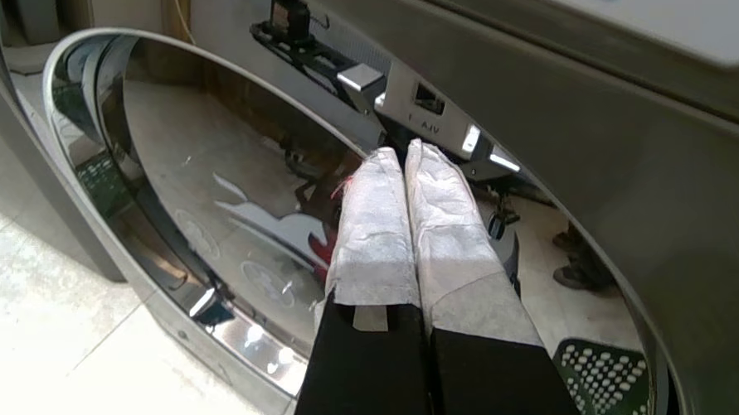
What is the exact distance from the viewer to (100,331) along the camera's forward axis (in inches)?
38.00

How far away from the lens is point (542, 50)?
14.1 centimetres

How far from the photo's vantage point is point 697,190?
14.9 cm

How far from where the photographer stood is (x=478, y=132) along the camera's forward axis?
0.179 metres

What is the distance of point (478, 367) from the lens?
0.076 m

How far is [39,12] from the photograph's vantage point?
315mm

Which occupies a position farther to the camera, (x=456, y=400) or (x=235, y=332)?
(x=235, y=332)

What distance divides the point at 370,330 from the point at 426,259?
0.71 inches

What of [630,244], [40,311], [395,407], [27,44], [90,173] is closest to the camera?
[395,407]

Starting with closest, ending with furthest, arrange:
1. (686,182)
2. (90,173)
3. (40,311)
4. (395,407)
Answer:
(395,407), (686,182), (90,173), (40,311)

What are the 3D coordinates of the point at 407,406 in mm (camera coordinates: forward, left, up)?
(72, -5, -26)

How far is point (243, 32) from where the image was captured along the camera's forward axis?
8.59 inches

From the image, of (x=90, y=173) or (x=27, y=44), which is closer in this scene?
(x=27, y=44)

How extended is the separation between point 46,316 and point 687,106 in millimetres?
1102

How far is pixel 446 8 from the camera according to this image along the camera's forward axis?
0.480 ft

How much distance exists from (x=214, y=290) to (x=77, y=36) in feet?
1.125

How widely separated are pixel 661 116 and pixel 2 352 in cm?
111.0

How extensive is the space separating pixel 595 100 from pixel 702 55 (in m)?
0.028

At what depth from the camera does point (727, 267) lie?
165 millimetres

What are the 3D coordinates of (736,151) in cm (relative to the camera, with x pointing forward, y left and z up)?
(13.4, -9.3, 1.4)

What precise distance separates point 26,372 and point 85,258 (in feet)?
0.694

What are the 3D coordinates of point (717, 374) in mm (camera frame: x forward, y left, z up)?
(209, -135, -65)

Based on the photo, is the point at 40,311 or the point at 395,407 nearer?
the point at 395,407
